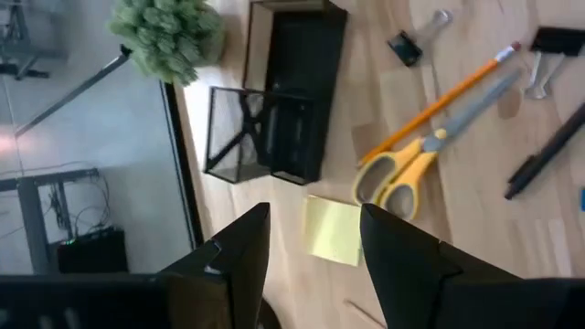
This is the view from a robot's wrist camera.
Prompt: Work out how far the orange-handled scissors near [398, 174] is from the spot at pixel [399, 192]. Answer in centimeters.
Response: 2.1cm

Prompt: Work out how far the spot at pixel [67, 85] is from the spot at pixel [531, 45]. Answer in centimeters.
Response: 377.3cm

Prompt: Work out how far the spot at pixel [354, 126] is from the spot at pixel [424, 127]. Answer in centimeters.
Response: 7.7cm

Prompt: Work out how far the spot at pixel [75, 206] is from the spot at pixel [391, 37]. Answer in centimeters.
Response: 312.5cm

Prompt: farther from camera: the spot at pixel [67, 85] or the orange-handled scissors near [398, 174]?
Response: the spot at pixel [67, 85]

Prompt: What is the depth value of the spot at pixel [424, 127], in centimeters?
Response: 30.0cm

